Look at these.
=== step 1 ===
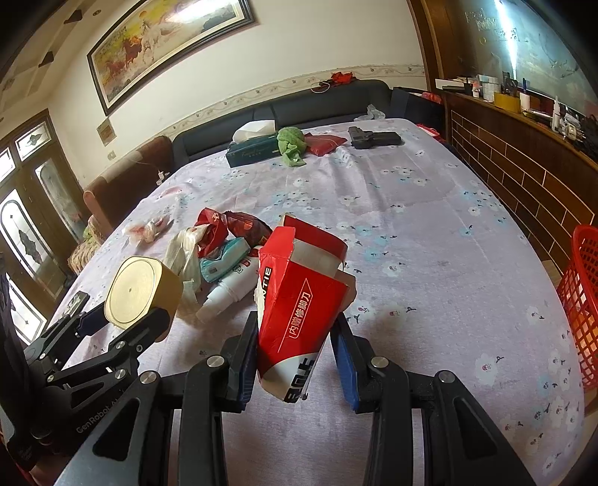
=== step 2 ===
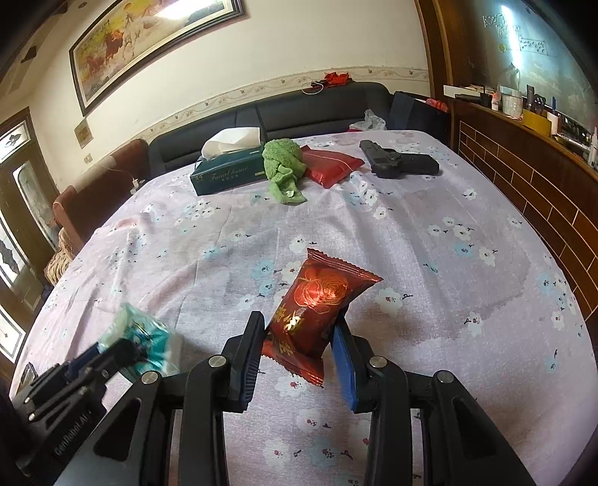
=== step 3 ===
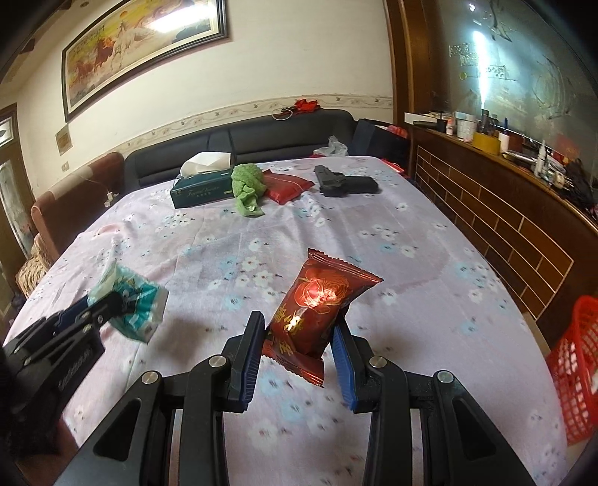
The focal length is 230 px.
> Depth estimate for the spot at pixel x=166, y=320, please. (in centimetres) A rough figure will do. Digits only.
22
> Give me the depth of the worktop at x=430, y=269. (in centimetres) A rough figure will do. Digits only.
24
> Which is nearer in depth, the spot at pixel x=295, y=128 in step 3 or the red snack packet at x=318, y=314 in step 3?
red snack packet at x=318, y=314 in step 3
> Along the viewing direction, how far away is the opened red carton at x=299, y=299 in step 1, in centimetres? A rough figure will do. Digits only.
9
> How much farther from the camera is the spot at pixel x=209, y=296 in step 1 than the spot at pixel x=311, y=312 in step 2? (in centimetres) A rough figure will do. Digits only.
11
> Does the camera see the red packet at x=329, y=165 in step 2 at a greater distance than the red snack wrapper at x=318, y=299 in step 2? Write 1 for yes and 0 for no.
1
